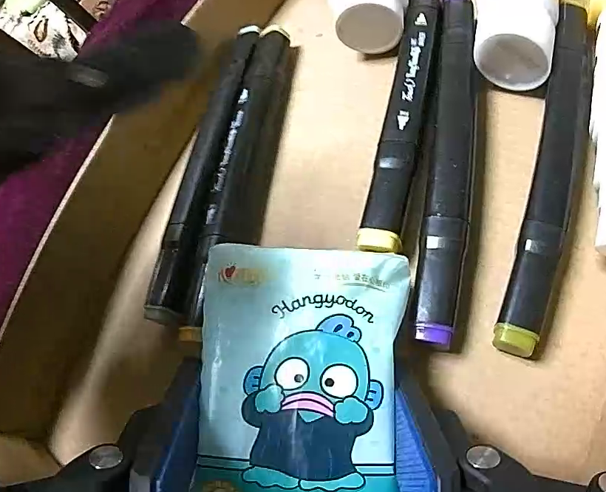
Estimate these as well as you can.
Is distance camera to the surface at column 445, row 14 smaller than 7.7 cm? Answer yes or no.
no
